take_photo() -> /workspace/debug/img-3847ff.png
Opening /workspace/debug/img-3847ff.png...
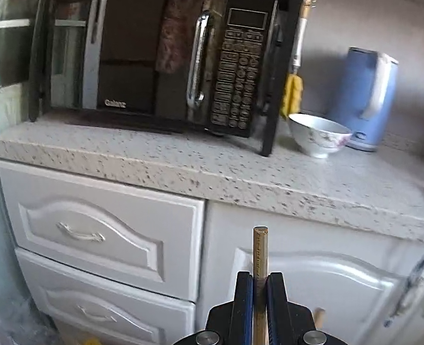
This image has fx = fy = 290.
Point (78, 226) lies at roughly 50.9 centimetres from the camera.
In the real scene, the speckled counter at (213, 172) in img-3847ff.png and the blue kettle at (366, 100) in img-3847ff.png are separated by 40.7 centimetres, point to point.
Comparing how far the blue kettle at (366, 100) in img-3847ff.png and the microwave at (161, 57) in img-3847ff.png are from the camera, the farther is the blue kettle.
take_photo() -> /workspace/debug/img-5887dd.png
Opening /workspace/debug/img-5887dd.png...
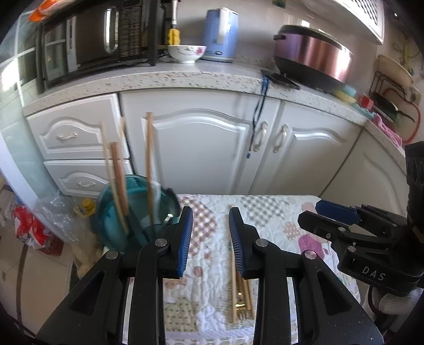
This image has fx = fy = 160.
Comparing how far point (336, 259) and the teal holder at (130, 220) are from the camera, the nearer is the teal holder at (130, 220).
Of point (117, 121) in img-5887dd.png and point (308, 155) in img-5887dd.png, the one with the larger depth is point (308, 155) in img-5887dd.png.
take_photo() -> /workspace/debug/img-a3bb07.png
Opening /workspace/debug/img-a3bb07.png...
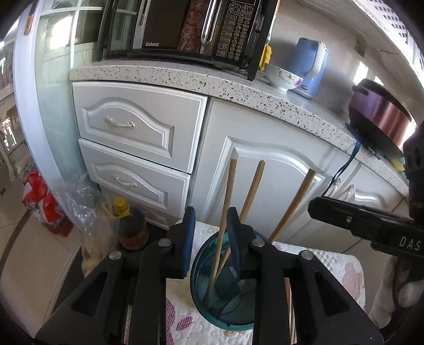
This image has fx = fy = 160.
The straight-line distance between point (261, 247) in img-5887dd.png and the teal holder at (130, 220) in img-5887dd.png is 23.1 centimetres.
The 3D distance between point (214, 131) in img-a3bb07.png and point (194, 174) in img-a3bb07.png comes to 16.1 centimetres.
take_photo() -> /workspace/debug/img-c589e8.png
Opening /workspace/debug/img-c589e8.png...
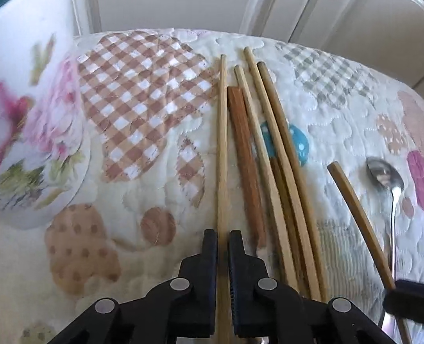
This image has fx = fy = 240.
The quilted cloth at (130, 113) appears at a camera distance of 15.3 centimetres.
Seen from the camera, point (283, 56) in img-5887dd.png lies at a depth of 46.3 centimetres.
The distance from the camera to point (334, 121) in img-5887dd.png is 43.1 centimetres.
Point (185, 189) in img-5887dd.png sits 63.7 centimetres from the camera.
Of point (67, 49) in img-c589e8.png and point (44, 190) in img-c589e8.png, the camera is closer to point (67, 49) in img-c589e8.png.
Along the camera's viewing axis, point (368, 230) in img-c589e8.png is 12.0 centimetres out.
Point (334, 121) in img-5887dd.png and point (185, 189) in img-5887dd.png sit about 62.5 centimetres from each other.
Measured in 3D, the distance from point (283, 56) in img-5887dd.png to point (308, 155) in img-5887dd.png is 40.5 centimetres.
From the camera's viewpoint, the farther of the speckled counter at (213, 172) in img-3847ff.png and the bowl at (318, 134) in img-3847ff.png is the bowl.
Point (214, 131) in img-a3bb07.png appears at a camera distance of 37.9 centimetres.
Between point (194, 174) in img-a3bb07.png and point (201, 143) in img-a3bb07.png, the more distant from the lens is point (194, 174) in img-a3bb07.png.
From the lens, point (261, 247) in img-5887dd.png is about 7.4 centimetres away.
